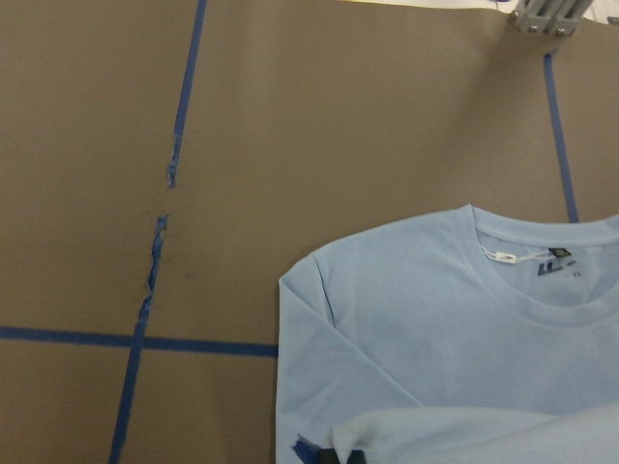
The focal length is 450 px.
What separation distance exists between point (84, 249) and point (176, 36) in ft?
0.848

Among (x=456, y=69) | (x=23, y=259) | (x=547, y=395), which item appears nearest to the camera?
(x=547, y=395)

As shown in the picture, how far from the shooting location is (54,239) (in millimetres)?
412

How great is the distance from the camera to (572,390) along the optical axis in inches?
14.99

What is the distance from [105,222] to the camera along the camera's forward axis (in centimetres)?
41.9

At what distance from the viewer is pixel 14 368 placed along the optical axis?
0.371 m

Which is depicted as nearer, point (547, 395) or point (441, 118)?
point (547, 395)

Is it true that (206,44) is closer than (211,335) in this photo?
No

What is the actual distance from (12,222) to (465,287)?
0.422 m

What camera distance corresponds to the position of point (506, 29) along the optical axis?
52.3 cm

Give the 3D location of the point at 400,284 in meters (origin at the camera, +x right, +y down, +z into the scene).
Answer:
(0.083, 0.045, 0.408)

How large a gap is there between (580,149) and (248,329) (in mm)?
387

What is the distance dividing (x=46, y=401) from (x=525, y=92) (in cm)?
55.2

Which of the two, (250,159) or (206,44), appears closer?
(250,159)

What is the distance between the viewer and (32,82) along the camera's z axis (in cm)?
47.1

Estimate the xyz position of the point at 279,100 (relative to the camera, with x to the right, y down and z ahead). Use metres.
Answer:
(-0.033, -0.143, 0.476)

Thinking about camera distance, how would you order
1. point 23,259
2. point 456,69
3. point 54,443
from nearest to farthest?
1. point 54,443
2. point 23,259
3. point 456,69

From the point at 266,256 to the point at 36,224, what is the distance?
0.707ft

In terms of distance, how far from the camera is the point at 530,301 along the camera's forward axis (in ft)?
1.336

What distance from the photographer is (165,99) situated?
471mm

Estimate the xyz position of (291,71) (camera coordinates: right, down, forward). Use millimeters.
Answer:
(-20, -179, 490)

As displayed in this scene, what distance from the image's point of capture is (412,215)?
43.5 centimetres

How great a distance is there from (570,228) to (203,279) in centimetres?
35.3
